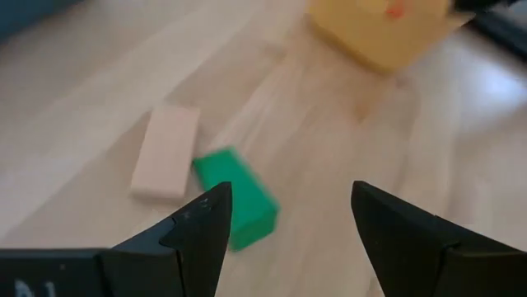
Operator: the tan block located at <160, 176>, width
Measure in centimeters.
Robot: 2.9
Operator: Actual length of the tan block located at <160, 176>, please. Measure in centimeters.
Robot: 5.9
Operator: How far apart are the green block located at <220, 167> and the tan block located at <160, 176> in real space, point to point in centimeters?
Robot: 3.6
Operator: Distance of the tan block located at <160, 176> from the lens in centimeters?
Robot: 14.9
